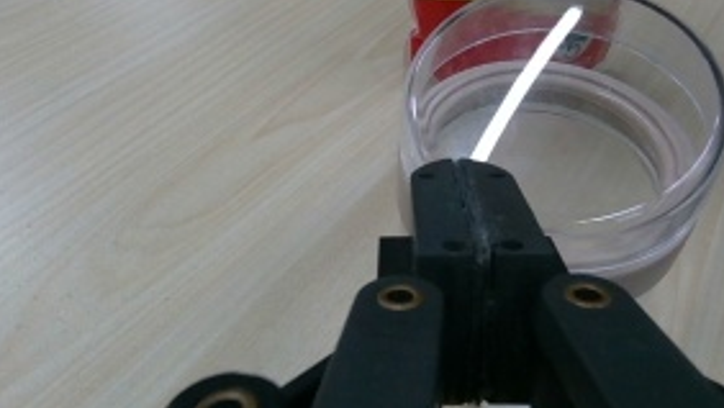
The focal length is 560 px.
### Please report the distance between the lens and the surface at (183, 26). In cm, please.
Approx. 36.3 cm.

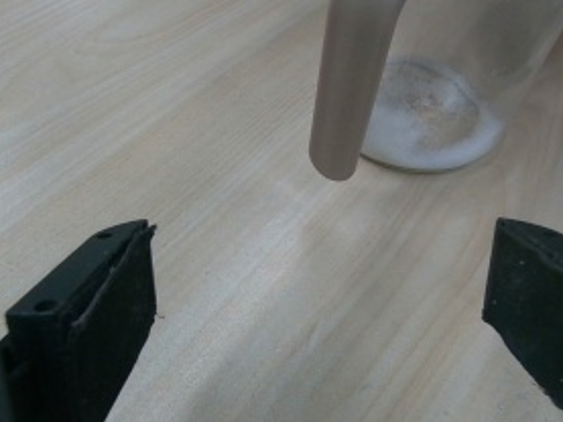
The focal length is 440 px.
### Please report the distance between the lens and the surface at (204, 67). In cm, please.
Approx. 22.2 cm.

